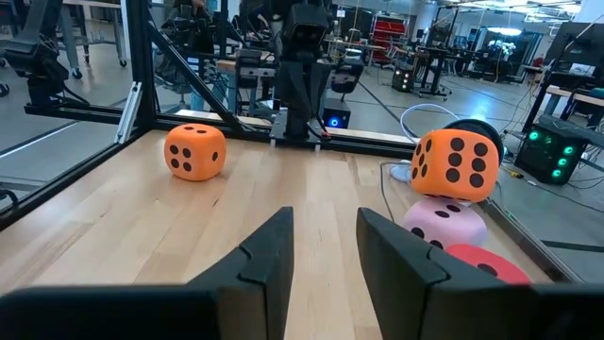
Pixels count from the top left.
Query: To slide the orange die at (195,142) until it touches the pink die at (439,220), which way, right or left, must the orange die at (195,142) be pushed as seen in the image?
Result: right
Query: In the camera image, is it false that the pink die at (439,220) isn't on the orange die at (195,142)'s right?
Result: yes
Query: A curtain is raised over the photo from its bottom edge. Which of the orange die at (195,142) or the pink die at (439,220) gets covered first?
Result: the pink die
